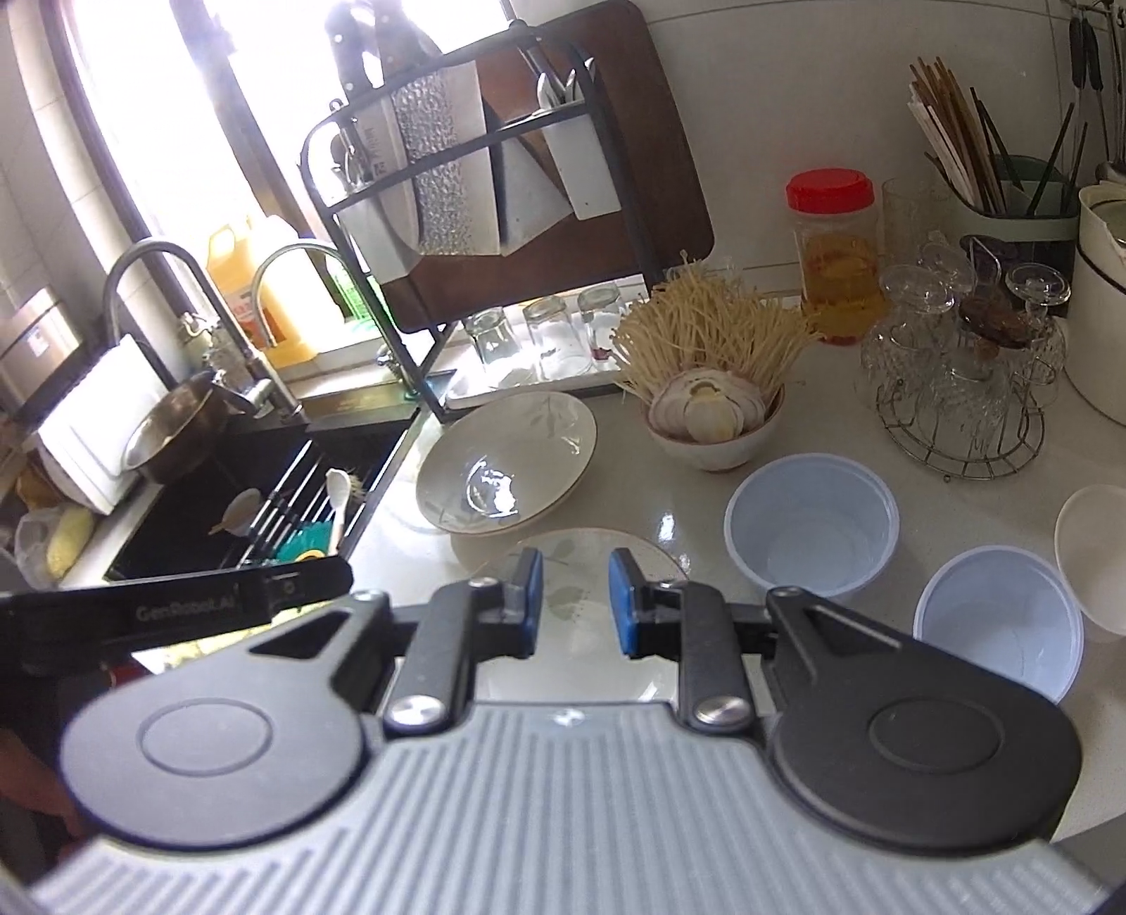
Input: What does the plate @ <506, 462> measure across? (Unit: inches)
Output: I'd put it at 7.3 in.
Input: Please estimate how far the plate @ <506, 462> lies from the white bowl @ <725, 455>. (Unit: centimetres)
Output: Approximately 23.9 cm.
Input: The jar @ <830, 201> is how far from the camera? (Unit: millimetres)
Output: 417 mm, roughly.
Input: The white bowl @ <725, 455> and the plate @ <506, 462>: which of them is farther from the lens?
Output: It's the plate.
